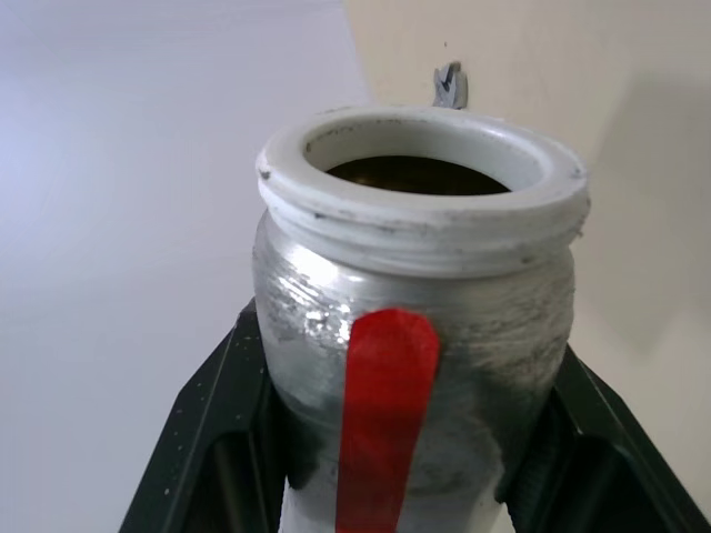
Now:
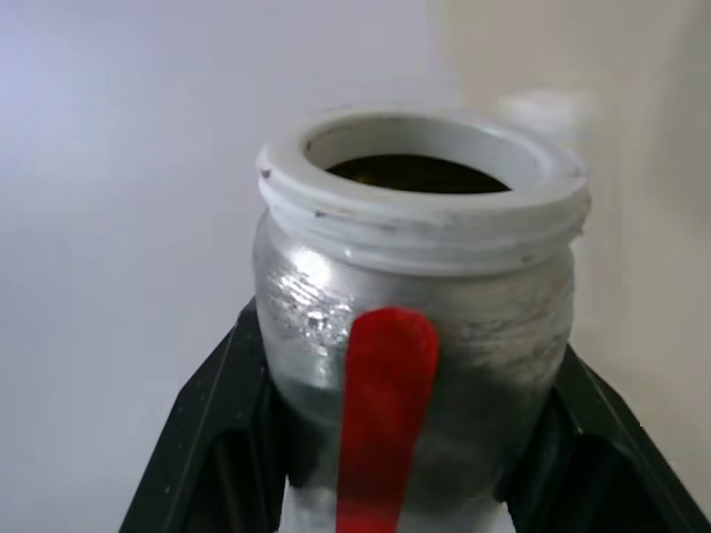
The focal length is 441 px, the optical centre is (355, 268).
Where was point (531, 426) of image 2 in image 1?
on the gripper
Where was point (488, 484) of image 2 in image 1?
on the gripper
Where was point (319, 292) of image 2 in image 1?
moved
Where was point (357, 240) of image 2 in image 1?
moved
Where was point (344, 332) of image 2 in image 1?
moved
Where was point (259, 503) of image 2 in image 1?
on the gripper
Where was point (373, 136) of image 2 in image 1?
moved
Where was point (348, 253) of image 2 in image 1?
moved
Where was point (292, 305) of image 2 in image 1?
moved
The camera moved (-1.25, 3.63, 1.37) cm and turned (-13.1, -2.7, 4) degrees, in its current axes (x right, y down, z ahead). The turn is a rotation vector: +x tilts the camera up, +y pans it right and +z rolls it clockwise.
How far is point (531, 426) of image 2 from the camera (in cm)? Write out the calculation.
In image 1: it moves with the camera, so can't triangulate
Estimated depth ≈ 6.4 cm
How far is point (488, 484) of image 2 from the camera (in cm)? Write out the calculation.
In image 1: it moves with the camera, so can't triangulate
Estimated depth ≈ 6.6 cm
